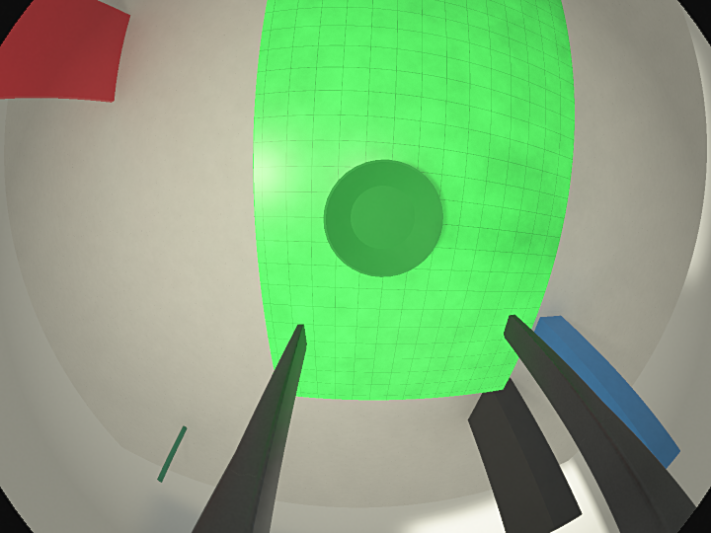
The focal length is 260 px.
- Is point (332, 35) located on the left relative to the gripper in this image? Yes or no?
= Yes
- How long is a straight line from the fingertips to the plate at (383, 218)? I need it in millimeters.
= 255
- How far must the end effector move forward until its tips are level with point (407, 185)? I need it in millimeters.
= 249
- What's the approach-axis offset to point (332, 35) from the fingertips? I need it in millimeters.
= 259
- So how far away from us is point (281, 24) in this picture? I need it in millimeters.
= 237
